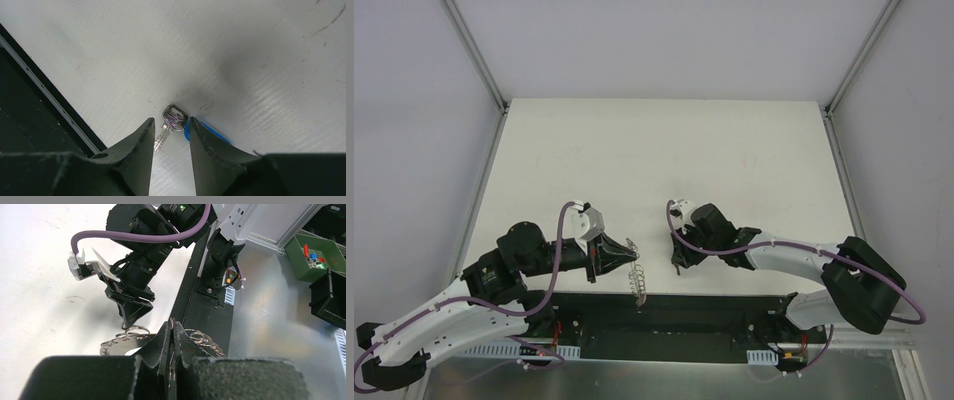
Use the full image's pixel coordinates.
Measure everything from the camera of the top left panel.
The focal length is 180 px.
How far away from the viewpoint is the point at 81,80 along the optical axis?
0.653 ft

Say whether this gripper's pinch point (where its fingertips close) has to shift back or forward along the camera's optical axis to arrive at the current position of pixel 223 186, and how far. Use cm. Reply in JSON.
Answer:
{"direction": "back", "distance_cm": 9.4}

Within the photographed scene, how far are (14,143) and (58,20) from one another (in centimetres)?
19.4

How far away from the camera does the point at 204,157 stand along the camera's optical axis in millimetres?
81

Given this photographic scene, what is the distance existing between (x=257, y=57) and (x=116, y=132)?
0.522 ft

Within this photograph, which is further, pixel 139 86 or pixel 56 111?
pixel 56 111

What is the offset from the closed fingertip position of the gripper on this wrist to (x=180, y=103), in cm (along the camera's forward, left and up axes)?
(1.9, -0.7, 1.4)

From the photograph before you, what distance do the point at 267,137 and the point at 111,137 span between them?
6.26 inches

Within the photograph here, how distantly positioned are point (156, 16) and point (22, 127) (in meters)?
0.244

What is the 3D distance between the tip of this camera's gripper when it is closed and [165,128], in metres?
0.031

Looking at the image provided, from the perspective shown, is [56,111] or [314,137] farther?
[56,111]

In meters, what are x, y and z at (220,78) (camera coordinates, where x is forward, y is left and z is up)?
(0.154, -0.041, 0.018)

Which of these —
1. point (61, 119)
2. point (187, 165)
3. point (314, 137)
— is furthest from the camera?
point (61, 119)

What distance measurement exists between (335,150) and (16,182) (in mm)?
189

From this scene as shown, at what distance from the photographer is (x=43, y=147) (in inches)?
9.43

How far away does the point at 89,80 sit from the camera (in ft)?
0.641

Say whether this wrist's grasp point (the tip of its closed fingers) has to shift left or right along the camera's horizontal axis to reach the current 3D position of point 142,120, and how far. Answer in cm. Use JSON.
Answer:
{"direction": "left", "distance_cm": 3.1}

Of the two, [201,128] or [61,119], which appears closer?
[201,128]

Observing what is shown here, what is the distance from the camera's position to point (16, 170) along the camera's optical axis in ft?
0.103

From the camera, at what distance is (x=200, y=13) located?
14.9cm

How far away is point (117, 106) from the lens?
190 millimetres

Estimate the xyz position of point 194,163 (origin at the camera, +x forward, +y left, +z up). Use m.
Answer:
(0.118, -0.014, -0.043)

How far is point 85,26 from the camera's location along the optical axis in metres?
0.185

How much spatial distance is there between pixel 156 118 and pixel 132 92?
0.037 meters

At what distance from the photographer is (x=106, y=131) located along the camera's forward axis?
7.88 inches

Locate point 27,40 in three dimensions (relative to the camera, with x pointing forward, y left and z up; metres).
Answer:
(0.214, 0.179, 0.072)

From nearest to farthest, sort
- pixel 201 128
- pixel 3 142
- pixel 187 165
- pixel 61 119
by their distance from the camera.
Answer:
pixel 201 128, pixel 187 165, pixel 61 119, pixel 3 142
